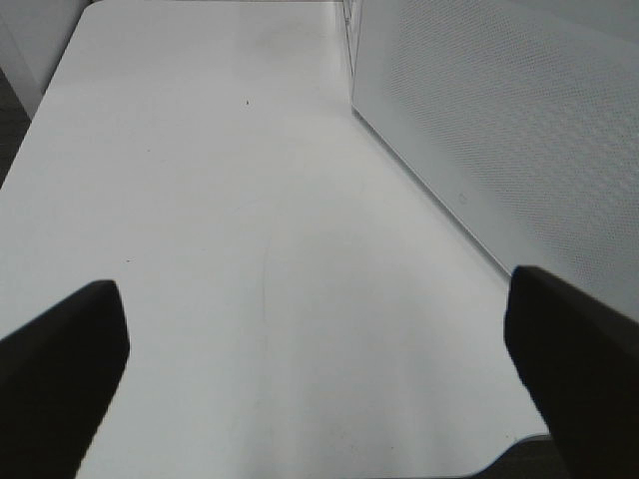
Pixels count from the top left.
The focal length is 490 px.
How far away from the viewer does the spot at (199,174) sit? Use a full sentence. From the look of it, the spot at (199,174) is 485 mm from the camera.
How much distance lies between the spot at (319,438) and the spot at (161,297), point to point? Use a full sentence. The distance separating the spot at (319,438) and the spot at (161,297) is roughly 165 mm.
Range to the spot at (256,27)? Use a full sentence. The spot at (256,27) has a depth from the camera of 651 mm.
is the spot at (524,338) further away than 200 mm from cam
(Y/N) N
